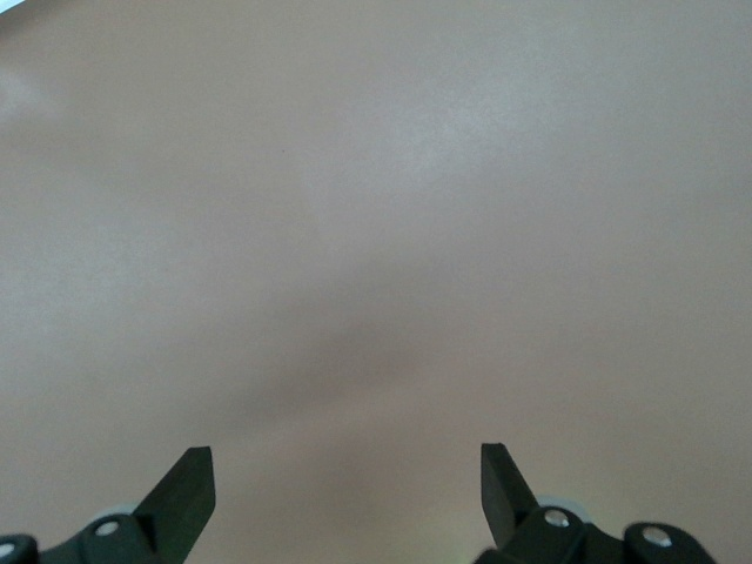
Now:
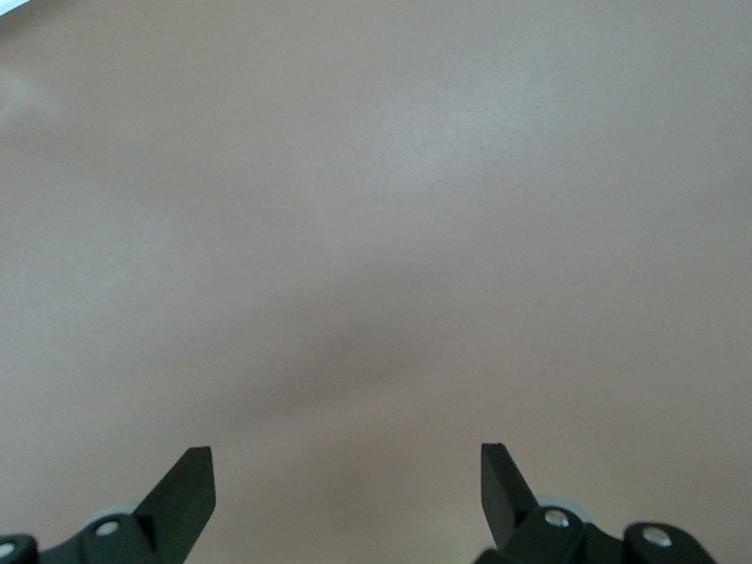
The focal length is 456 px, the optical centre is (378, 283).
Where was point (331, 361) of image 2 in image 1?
[331, 360]
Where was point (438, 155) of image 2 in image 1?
[437, 154]
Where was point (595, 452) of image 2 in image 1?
[594, 451]
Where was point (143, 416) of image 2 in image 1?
[143, 415]
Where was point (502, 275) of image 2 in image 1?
[501, 274]
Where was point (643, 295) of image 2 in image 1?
[642, 293]
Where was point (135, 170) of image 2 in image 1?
[134, 170]
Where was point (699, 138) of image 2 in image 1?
[698, 136]
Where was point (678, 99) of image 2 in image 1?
[677, 97]
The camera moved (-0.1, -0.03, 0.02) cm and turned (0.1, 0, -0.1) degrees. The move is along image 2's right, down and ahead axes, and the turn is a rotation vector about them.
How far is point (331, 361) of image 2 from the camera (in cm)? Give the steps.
In image 1: (331, 360)
Lens distortion: small
With the camera's turn undone = (331, 360) rotated by (-0.1, 0, 0.1) degrees = (331, 361)
Disparity in x = 331 - 331 = 0 px, too small to triangulate
Depth ~ 64.5 cm
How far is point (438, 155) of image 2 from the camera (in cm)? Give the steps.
In image 1: (437, 154)
Lens distortion: small
With the camera's turn undone = (437, 154) rotated by (-0.1, 0, 0.1) degrees = (437, 155)
Disparity in x = 437 - 438 = -1 px, too small to triangulate
Depth ~ 58.8 cm
